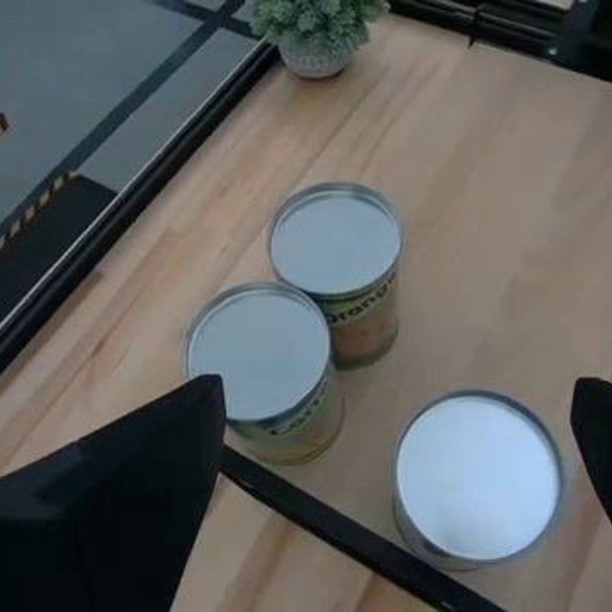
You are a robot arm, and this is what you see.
Q1. Seen from the camera, does reaching the small can at (334,232) from its left put the hand between the white-topped can at (478,473) and the small can at (334,232)?
1) no
2) yes
A1. 1) no

Q2. If the photo were rotated 360 degrees, which side would the white-topped can at (478,473) end up on, right or left?
1) right
2) left
A2. 1) right

